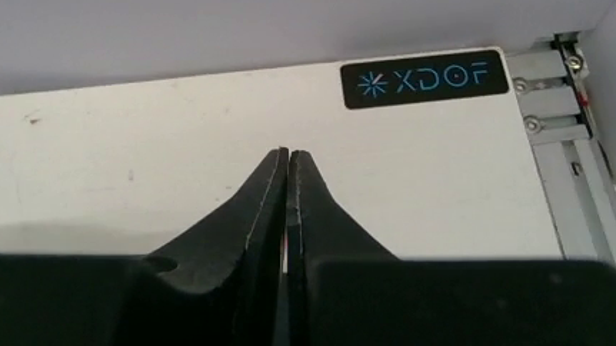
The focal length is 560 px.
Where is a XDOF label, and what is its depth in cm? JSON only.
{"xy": [423, 80], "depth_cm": 37.6}
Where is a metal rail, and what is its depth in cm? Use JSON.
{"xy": [562, 109], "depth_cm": 38.0}
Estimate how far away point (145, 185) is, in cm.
35.0
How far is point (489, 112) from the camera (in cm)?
36.5
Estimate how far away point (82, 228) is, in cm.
33.9
